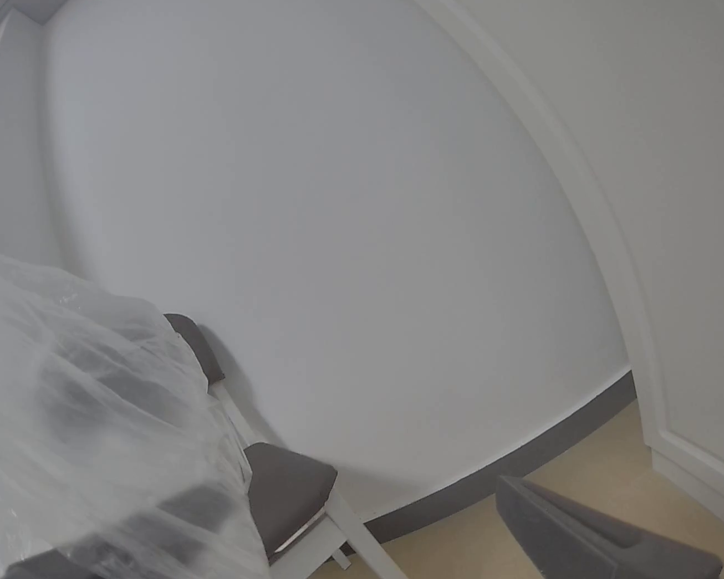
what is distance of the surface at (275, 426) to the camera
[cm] Approximately 59.6 cm
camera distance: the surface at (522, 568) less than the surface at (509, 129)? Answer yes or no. Yes
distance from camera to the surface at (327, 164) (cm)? Approximately 60.5 cm
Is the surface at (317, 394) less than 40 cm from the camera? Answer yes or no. No
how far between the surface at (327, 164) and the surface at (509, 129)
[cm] Approximately 42.5 cm
